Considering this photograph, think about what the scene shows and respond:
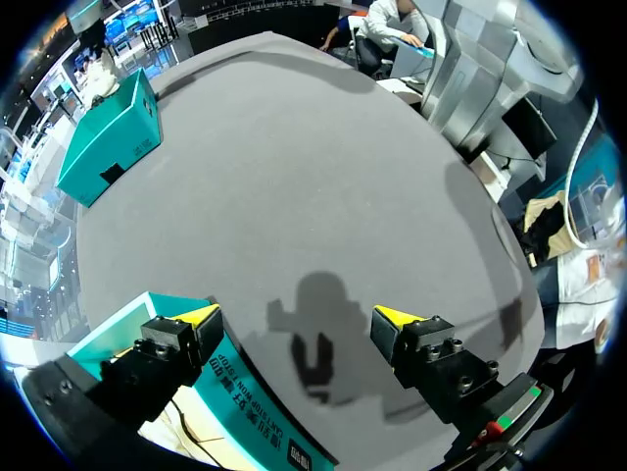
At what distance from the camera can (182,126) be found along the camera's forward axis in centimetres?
39.8

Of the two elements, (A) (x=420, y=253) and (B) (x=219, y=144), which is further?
(B) (x=219, y=144)

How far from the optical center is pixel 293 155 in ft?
1.187

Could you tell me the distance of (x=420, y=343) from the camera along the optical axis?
0.208 feet

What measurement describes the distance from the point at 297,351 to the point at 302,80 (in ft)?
2.011

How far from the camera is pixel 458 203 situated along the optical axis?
338mm

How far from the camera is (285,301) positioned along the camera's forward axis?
0.922ft

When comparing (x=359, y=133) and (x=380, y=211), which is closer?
(x=380, y=211)

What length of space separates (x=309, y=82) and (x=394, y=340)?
58.7 centimetres

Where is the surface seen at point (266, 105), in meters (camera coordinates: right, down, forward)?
(-0.094, -0.303, 0.413)

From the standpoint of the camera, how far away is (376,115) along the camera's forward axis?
0.408 meters

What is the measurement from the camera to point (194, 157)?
362mm

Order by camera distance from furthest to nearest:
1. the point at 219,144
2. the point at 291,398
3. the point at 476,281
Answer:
1. the point at 219,144
2. the point at 476,281
3. the point at 291,398

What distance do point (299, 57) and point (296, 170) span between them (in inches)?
20.23

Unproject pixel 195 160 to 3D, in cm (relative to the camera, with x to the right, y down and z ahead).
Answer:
(-22.8, -15.2, 36.0)

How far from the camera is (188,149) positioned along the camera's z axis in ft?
1.215

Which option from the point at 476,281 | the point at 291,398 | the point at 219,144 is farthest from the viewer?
the point at 219,144

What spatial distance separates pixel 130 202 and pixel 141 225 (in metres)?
0.081

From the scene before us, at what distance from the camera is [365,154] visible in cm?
36.6

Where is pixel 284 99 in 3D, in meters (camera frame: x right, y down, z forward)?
(-0.054, -0.325, 0.420)

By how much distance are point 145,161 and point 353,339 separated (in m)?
0.569

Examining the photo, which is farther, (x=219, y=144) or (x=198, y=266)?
(x=219, y=144)

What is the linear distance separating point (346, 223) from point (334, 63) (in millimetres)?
567
